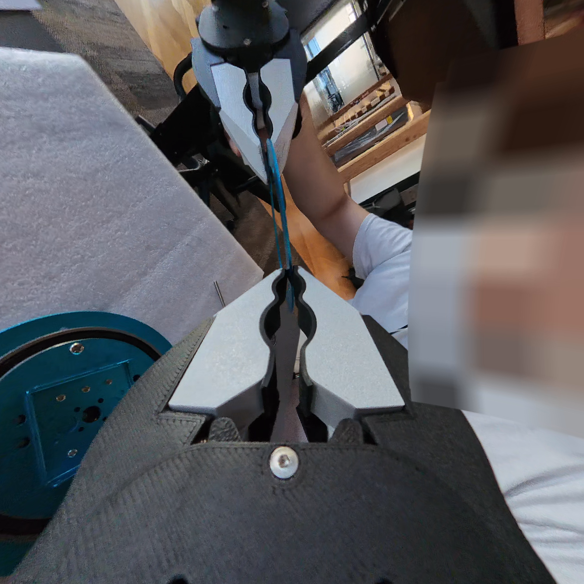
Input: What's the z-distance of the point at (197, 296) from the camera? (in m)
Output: In camera coordinates, the point at (197, 296) has a depth of 0.241m.
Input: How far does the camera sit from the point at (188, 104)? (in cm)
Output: The distance between the lens and the point at (188, 104) is 55.1cm.
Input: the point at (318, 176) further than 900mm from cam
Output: nope
